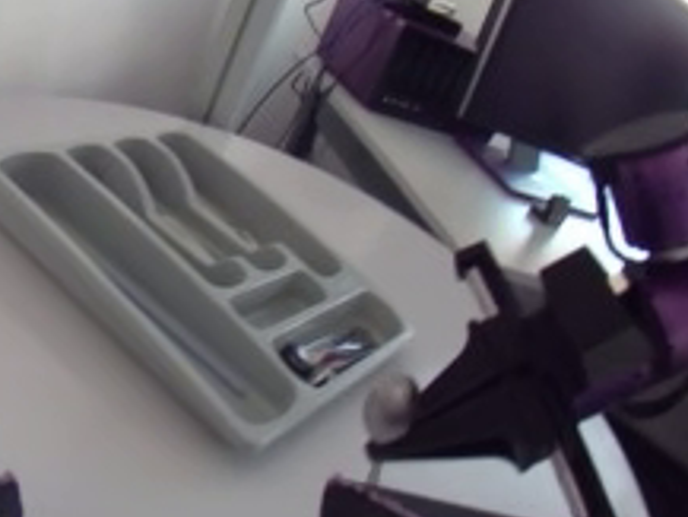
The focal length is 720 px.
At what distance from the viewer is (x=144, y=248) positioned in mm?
607

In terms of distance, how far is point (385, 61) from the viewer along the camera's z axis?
1365 mm

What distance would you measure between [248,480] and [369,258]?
42.7 cm

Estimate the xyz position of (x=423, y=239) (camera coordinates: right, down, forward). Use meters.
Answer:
(0.112, -0.027, 1.009)

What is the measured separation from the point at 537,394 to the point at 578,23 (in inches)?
44.29

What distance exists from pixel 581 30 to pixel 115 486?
46.88 inches

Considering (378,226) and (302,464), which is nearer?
(302,464)

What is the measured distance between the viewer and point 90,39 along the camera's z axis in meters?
1.013

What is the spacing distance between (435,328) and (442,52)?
0.774 meters

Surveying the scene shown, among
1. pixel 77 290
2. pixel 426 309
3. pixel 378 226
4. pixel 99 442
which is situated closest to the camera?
pixel 99 442

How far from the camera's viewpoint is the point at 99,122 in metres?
0.872

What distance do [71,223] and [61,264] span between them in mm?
97

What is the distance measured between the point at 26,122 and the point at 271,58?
0.786 metres

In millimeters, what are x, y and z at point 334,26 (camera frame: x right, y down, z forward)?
(-5, -491, 1481)

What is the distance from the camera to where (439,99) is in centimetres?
147.4

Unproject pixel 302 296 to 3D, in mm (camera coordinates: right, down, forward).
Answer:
(-39, 36, 692)

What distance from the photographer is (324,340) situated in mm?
677

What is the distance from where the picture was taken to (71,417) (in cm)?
46.6

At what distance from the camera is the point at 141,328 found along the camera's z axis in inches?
20.19

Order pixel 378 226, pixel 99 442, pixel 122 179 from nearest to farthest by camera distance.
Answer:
1. pixel 99 442
2. pixel 122 179
3. pixel 378 226

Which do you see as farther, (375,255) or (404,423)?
(375,255)

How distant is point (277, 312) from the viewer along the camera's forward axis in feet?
2.172

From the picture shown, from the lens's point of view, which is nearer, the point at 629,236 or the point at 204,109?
the point at 629,236
